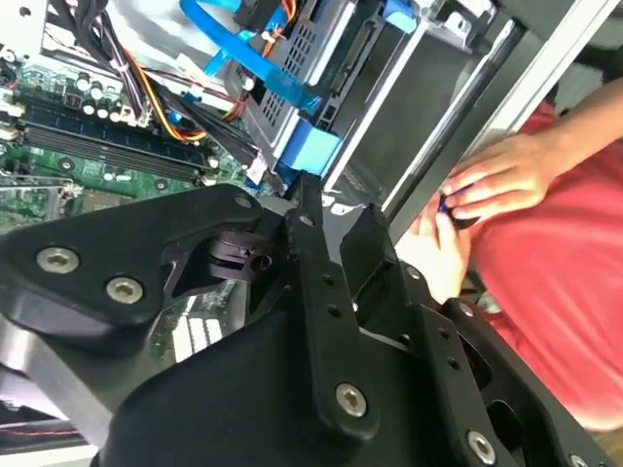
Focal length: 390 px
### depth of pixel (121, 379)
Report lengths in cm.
Around 6.2 cm.

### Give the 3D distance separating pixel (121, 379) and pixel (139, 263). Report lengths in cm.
That's roughly 2.1 cm.

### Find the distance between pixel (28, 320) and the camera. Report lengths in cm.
That's 6.1 cm.

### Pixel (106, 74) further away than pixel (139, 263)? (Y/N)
Y.

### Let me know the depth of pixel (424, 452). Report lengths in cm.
Maybe 6.7 cm.

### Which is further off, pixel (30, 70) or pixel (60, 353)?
Pixel (30, 70) is further.

